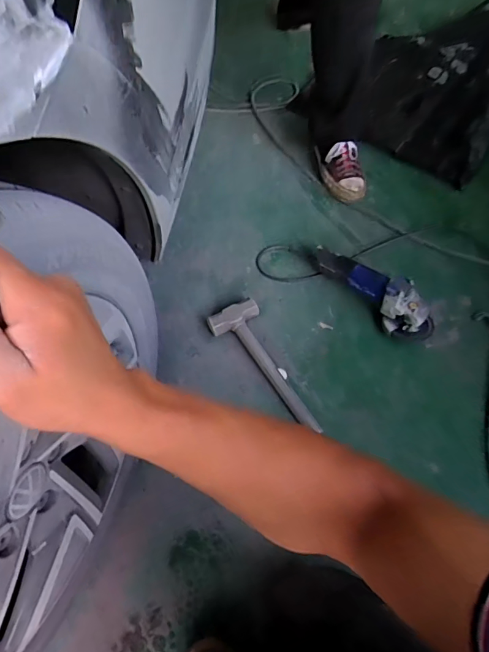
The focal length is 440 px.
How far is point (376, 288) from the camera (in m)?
0.912
